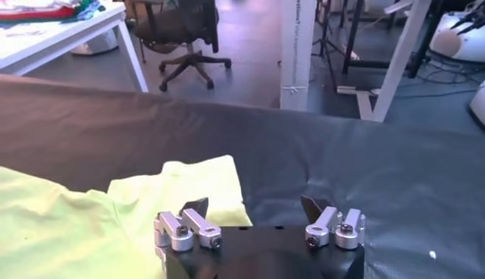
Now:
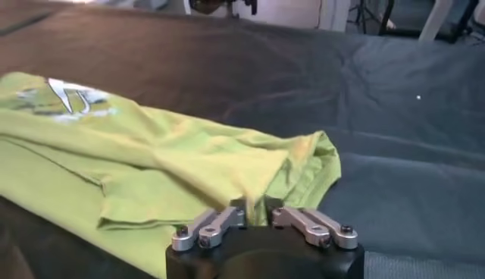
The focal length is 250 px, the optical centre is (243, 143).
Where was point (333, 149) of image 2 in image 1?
out of view
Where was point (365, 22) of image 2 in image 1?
[329, 54]
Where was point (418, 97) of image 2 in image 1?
[433, 251]
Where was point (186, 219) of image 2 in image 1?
out of view
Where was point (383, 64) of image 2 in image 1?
[366, 176]
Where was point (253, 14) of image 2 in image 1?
[215, 52]
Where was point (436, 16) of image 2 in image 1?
[401, 55]
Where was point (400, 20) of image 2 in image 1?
[363, 50]
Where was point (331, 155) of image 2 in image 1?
out of view
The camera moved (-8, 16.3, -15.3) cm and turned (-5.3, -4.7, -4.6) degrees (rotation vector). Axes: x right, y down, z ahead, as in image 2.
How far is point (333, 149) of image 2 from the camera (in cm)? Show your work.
Same point in image 1: out of view, so can't triangulate
Estimated depth ~ 29.5 cm
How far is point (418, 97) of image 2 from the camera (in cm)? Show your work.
Same point in image 1: (433, 251)
Lens distortion: small
Corrected for the turn = (433, 251) rotated by (5.3, 4.7, 4.6) degrees = (450, 247)
Parallax in y = 247 - 97 = 150 px
Pixels from centre = 247 - 143 = 104 px
Depth = (focal length * move down - pixels from centre * move ahead) / parallax = (250 * 16.3 - 104 * (-15.3)) / 150 = (4075 - (-1591.2)) / 150 = 5666.2 / 150 = 37.8 cm
